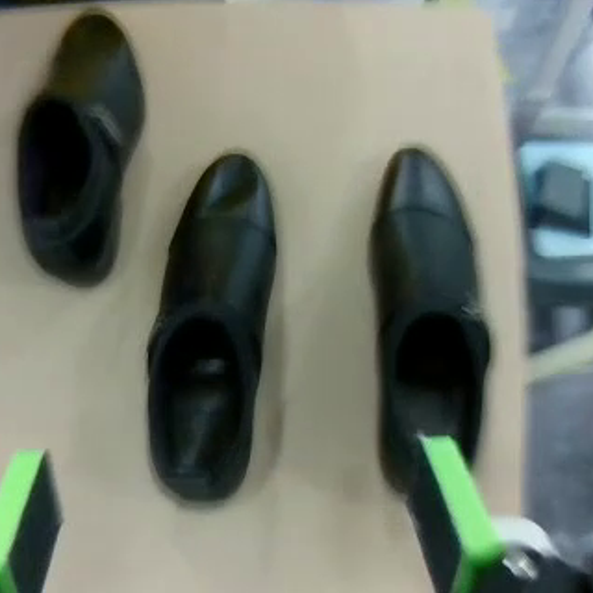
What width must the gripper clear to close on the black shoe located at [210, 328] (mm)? 70 mm
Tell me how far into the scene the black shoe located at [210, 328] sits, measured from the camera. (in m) 0.468 m
